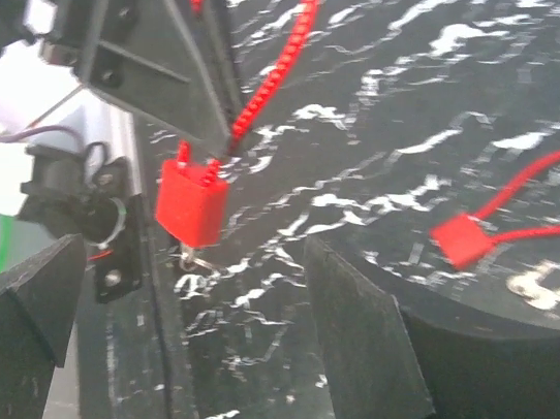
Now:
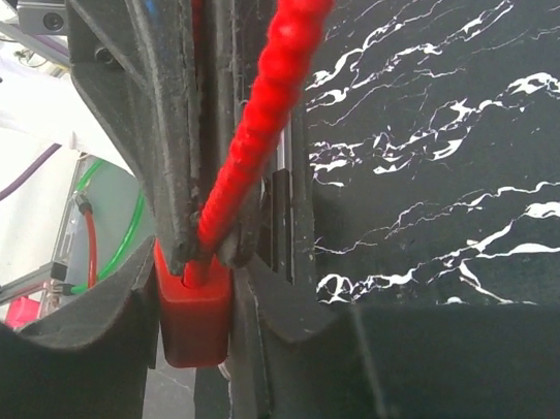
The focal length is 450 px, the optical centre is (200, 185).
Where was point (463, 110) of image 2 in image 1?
[269, 134]
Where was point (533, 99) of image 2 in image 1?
[311, 123]
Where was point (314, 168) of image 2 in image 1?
hidden
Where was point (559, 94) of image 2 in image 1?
[323, 119]
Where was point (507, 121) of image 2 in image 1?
[297, 139]
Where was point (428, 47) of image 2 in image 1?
hidden
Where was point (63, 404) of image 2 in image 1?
on the gripper
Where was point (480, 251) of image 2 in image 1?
[289, 236]
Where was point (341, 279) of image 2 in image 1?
[194, 277]
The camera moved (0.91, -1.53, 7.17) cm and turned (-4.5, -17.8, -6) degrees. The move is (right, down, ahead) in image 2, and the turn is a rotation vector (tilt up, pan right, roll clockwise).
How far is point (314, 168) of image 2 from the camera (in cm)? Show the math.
Same point in image 1: hidden, so can't triangulate
Estimated depth ~ 47.6 cm
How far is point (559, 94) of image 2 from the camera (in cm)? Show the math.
Same point in image 1: (323, 119)
Lens distortion: too large to triangulate
Estimated depth ~ 32.4 cm
